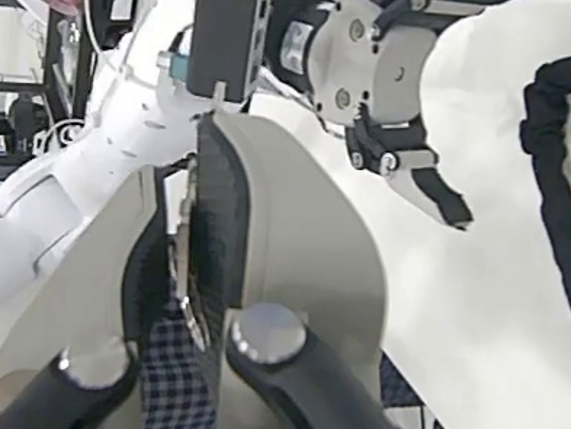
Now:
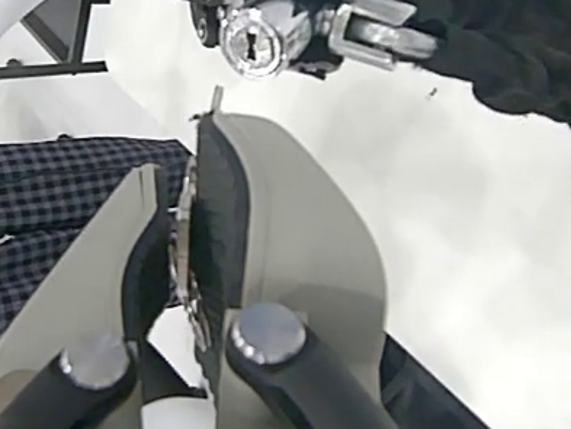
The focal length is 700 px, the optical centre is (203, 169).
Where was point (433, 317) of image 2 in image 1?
out of view
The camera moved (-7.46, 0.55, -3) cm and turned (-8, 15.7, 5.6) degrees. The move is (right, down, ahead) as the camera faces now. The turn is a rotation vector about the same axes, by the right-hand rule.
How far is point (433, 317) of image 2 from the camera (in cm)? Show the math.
Match in image 1: out of view, so can't triangulate
Depth: about 58.0 cm
